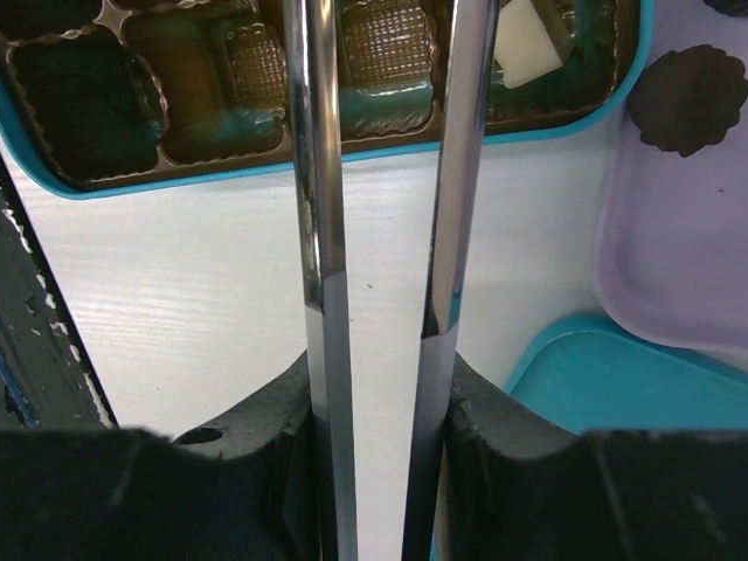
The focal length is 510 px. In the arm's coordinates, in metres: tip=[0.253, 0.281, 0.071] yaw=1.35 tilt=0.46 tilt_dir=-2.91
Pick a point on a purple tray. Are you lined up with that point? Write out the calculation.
Purple tray: at (740, 254)
Spot straight below the gripper: (414, 252)
Gap right in the picture ≈ 0.114 m
Gap up in the picture ≈ 0.013 m
Picture right, in the arm's axes = (cos(yaw), sin(yaw)) = (cos(1.35), sin(1.35)) = (0.219, 0.976)
Picture up, in the arm's axes = (-sin(yaw), cos(yaw)) = (-0.976, 0.219)
Move = gap right × picture right + gap up × picture up = 0.114 × (0.219, 0.976) + 0.013 × (-0.976, 0.219) = (0.012, 0.114) m
Target = tip + move = (0.253, 0.281) + (0.012, 0.114) = (0.265, 0.395) m
Length of the move = √(0.012² + 0.114²) = 0.115 m
Lined up (within 0.02 m)? 0.115 ≥ 0.02, so no
